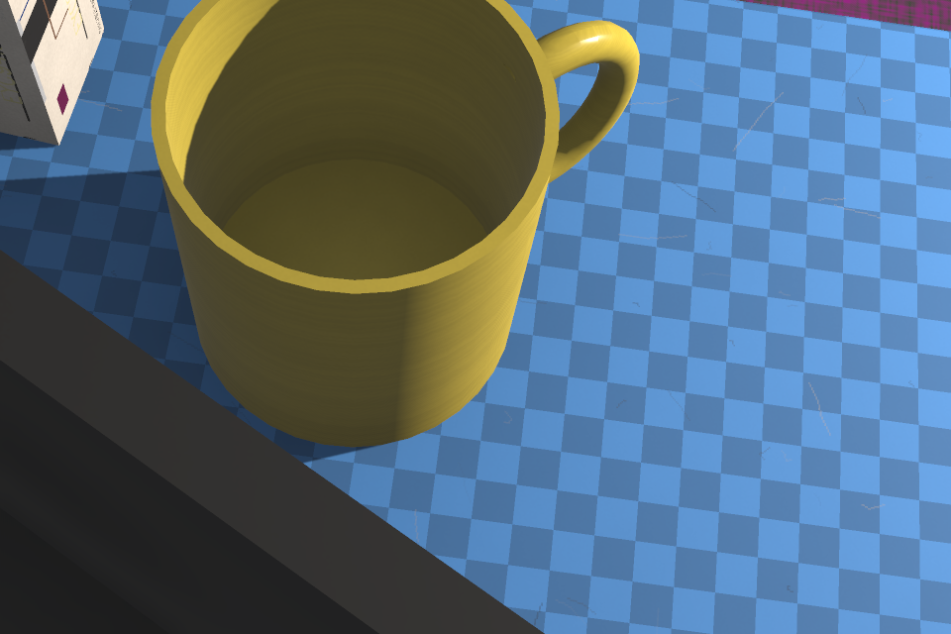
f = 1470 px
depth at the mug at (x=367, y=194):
15.9 in
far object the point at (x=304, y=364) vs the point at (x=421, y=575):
the point at (x=304, y=364)
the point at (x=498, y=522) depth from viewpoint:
14.7 in
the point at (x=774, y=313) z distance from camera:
15.9 in
